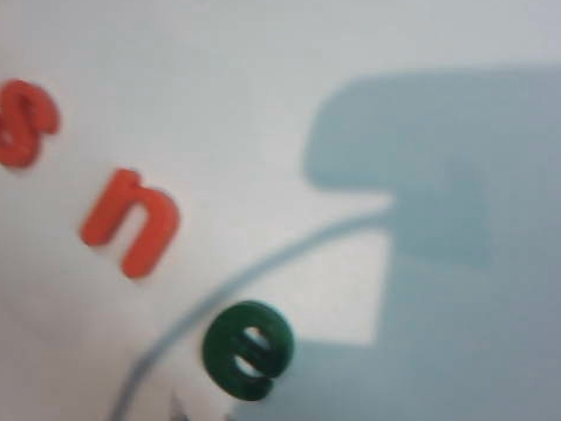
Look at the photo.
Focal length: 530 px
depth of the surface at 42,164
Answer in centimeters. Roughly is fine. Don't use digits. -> Fifteen centimetres.
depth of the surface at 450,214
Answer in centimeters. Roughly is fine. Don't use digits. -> Thirteen centimetres.
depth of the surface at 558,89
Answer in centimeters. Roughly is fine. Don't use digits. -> Twelve centimetres.
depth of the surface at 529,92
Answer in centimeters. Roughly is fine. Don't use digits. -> Twelve centimetres.
